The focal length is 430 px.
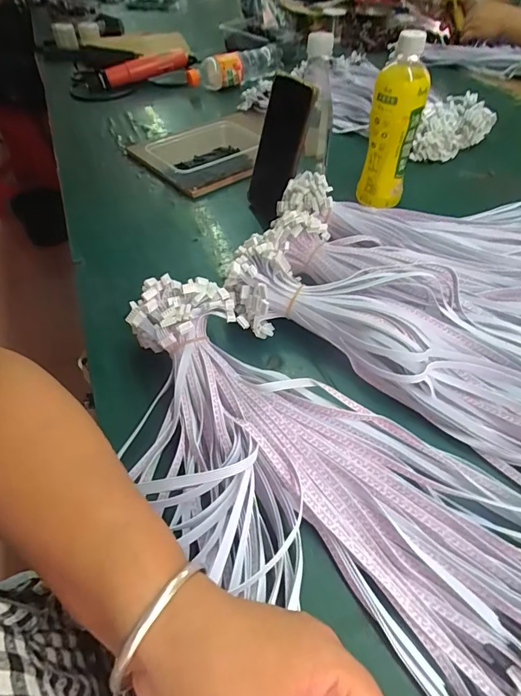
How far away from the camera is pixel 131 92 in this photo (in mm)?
977

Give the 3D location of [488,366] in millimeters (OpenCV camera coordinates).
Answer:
(203, 16, 379)

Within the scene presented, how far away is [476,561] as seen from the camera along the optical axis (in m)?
0.282

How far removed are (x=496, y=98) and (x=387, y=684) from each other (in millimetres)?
1072

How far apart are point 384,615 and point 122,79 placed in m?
1.183

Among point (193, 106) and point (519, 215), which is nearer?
point (519, 215)

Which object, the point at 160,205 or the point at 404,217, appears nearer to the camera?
the point at 404,217

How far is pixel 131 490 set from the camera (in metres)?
0.232

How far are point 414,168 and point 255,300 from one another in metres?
0.463

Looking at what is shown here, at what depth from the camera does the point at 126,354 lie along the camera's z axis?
434mm

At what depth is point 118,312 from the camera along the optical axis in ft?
1.525

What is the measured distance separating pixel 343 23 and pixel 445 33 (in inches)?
10.41

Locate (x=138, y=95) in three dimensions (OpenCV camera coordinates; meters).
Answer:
(-0.278, -0.575, 0.968)

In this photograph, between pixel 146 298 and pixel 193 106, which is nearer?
pixel 146 298

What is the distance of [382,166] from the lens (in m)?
0.565

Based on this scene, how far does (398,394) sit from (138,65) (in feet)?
3.376

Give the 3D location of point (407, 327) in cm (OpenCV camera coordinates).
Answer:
(13.3, -1.9, 38.7)

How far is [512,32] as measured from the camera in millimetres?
992

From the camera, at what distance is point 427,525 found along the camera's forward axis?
29.8 centimetres

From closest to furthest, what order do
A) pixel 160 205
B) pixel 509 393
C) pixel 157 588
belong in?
1. pixel 157 588
2. pixel 509 393
3. pixel 160 205

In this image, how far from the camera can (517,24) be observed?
3.189ft

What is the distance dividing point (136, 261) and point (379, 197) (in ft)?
1.127

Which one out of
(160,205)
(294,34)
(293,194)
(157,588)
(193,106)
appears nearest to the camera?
(157,588)
